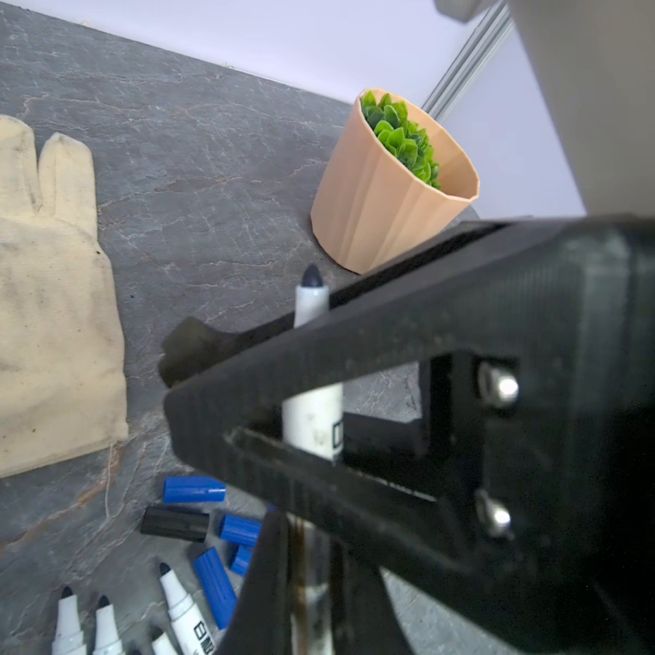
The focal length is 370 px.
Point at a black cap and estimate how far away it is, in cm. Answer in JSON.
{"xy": [182, 524], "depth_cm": 19.9}
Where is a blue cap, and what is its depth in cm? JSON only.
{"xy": [185, 489], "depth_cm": 20.8}
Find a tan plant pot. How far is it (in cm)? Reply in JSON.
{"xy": [379, 212], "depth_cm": 31.8}
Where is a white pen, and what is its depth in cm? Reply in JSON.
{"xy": [189, 624], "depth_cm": 17.9}
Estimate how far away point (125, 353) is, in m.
0.243
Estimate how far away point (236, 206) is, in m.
0.362
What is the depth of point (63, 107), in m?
0.324
